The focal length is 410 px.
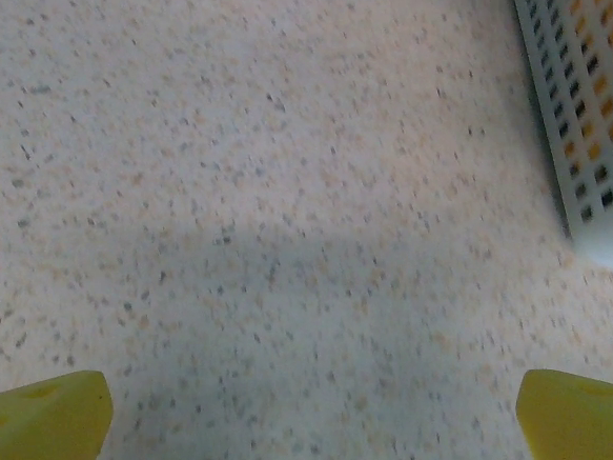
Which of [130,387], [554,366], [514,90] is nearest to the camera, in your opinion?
[130,387]

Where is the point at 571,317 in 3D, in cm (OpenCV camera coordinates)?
(11.3, 3.7, 17.3)

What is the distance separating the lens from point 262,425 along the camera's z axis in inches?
5.44

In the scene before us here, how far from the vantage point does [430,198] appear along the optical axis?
184 mm

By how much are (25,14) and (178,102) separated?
0.08 meters

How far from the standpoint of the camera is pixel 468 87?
0.21 m

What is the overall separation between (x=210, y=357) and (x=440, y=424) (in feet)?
0.28

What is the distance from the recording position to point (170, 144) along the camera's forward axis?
17.3 cm

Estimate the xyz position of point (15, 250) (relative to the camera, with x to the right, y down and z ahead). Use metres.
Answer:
(-0.105, 0.007, 0.146)

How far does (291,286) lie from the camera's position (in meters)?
0.16

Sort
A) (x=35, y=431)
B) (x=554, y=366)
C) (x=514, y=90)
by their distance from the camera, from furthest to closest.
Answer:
(x=514, y=90)
(x=554, y=366)
(x=35, y=431)

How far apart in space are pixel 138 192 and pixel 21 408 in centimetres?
10.4

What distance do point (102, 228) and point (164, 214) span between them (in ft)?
0.08

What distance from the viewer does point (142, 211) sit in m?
0.16

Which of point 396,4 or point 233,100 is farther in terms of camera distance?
point 396,4

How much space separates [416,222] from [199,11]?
0.15 meters

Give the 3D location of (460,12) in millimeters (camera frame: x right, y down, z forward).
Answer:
(88, -125, 236)

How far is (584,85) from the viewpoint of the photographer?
0.552 ft

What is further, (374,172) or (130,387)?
(374,172)

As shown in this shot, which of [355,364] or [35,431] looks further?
[355,364]

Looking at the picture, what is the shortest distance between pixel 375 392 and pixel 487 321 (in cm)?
5.6

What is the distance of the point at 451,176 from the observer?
0.627ft

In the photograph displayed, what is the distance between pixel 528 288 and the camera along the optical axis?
0.574ft
